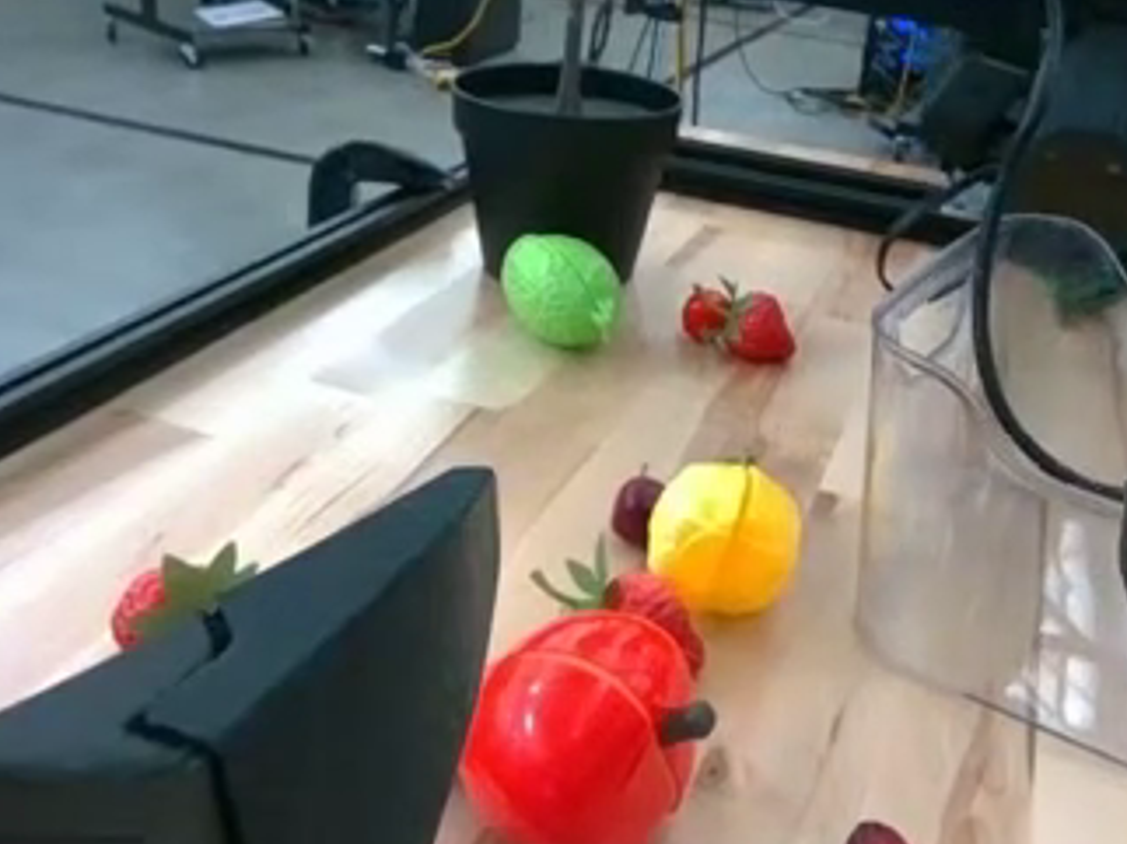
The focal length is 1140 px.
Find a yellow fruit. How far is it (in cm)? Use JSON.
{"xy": [722, 520], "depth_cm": 36.1}
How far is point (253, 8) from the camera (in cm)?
415.1
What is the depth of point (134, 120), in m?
3.246
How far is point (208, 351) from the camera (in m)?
0.495
